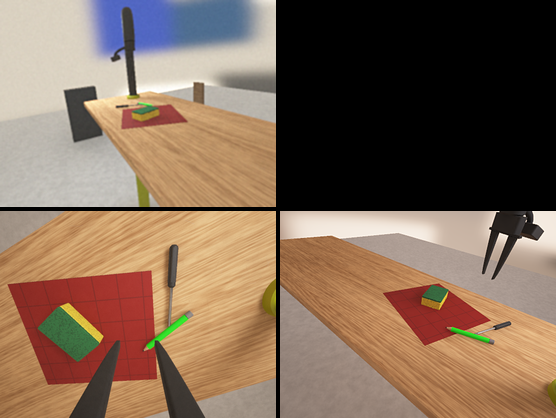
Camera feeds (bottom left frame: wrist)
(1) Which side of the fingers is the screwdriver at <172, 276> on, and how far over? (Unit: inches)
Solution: right 2.5
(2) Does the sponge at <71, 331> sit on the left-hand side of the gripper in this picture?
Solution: Yes
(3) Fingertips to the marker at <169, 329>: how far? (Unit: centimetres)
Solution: 16.1
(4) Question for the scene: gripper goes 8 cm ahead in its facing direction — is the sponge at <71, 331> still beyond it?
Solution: Yes
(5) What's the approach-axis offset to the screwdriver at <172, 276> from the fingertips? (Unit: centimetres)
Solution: 13.7
